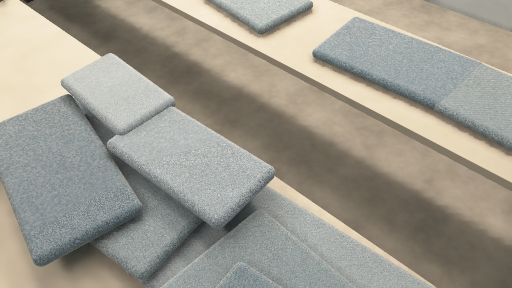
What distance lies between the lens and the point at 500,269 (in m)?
2.34

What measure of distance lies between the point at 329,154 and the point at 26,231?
1.86 meters

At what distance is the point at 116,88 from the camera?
180.8 cm

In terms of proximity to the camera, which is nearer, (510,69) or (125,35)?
(510,69)

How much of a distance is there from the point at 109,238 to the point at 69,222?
13.0cm

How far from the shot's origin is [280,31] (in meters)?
2.34

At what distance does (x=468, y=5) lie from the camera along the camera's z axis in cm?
376.8

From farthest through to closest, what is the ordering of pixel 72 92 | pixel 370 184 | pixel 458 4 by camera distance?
pixel 458 4, pixel 370 184, pixel 72 92

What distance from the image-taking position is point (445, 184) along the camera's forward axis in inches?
106.85

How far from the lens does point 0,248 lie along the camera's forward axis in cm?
160.4

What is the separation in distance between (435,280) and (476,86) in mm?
980

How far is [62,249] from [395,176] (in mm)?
1932

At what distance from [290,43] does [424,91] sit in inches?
26.60

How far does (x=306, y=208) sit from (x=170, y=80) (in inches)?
84.71

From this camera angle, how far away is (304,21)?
2390 millimetres

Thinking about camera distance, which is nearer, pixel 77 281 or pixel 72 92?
pixel 77 281

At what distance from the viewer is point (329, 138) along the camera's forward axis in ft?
9.89

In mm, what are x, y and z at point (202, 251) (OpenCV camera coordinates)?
(-165, 332, 1489)

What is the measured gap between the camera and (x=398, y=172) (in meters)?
2.79

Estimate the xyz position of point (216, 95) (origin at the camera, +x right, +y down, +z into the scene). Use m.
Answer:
(-0.276, -0.338, 3.366)

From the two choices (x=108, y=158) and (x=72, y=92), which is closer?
(x=108, y=158)

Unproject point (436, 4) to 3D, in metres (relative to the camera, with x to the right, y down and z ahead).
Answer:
(1.482, -1.145, 3.960)

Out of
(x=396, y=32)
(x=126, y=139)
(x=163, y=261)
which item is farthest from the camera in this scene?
(x=396, y=32)
